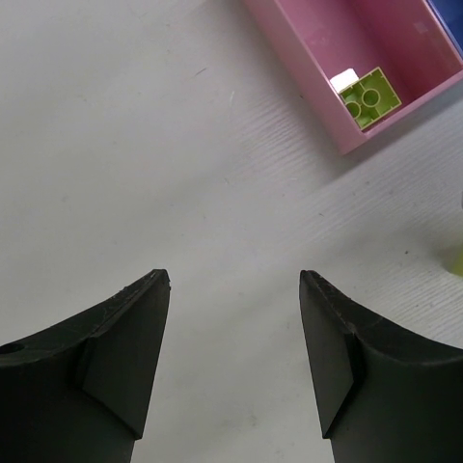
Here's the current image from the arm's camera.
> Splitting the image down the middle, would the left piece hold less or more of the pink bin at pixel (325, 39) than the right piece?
less
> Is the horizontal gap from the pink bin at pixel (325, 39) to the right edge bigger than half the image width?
no
